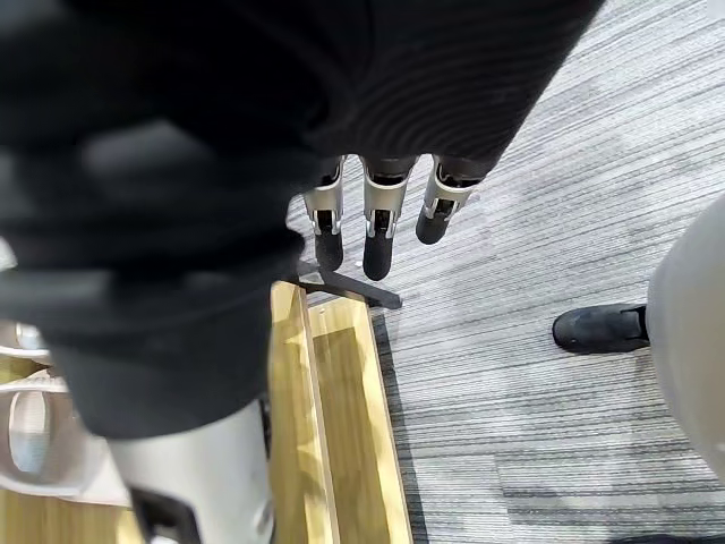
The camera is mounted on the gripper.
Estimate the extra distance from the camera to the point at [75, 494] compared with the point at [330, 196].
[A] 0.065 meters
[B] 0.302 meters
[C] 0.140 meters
C
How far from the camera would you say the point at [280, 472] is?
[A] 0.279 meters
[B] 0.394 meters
B
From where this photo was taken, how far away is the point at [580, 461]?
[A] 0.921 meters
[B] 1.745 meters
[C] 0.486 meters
C
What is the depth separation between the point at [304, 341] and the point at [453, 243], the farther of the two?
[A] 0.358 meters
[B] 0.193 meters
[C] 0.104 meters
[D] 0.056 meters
B
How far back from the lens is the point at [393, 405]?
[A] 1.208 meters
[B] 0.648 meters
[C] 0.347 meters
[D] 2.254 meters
B
